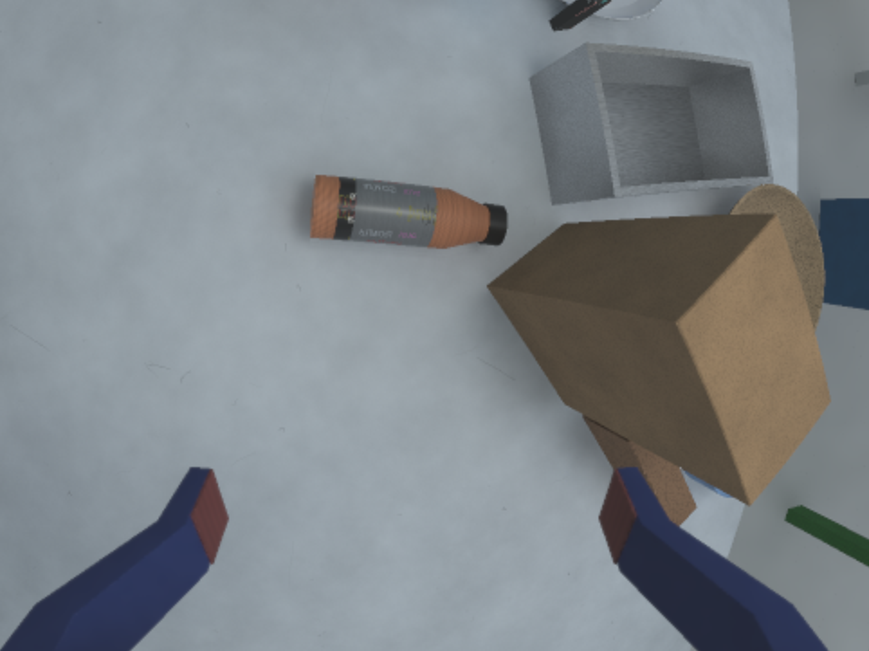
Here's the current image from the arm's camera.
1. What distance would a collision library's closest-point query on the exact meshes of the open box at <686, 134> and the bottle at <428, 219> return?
5.4 centimeters
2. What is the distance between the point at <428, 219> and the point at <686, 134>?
28.2 centimeters
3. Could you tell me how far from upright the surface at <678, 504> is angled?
90 deg
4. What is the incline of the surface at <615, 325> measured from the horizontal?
90 deg
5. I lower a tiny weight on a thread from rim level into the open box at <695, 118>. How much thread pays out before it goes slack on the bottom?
8.1 centimeters
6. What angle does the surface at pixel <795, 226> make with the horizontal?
46 deg
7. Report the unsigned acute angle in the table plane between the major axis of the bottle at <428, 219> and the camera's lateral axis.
5 deg
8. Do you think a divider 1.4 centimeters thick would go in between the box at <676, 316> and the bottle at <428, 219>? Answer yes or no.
Yes
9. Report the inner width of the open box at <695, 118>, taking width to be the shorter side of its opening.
9.5 centimeters
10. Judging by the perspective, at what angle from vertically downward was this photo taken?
18 deg
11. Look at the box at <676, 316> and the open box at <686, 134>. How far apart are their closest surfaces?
1.6 centimeters
